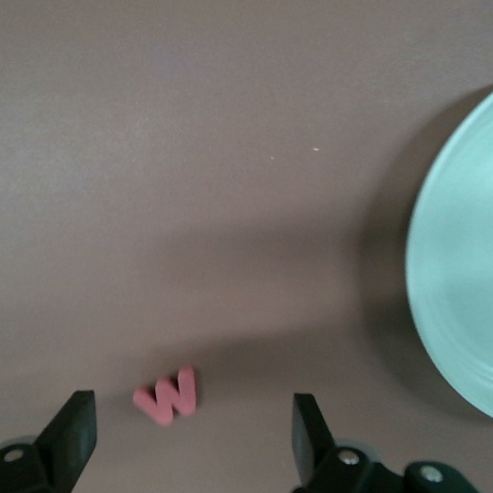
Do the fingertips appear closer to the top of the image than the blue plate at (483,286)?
no
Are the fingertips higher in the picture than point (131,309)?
no
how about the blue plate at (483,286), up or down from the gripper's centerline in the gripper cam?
up
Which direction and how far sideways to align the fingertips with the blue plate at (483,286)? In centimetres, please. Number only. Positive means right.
15
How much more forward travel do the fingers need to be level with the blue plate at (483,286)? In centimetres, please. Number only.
6
